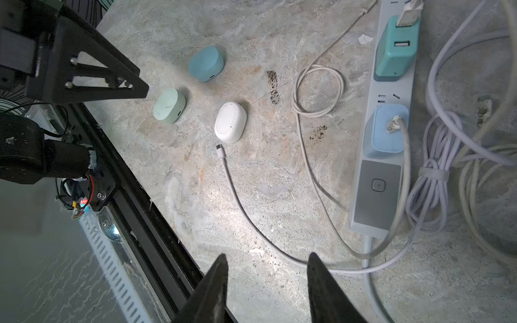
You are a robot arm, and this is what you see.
**Question:** lateral offset of the long pale grey power strip near (377, 175) from the end effector's fingertips. In meters, please. Reply in plain English.
**Answer:** For the long pale grey power strip near (377, 175): 0.124 m to the right.

**Question:** 0.16 m forward along the gripper axis — would that still leave it short of the long pale grey power strip near (377, 175)? Return a boolean.
**Answer:** False

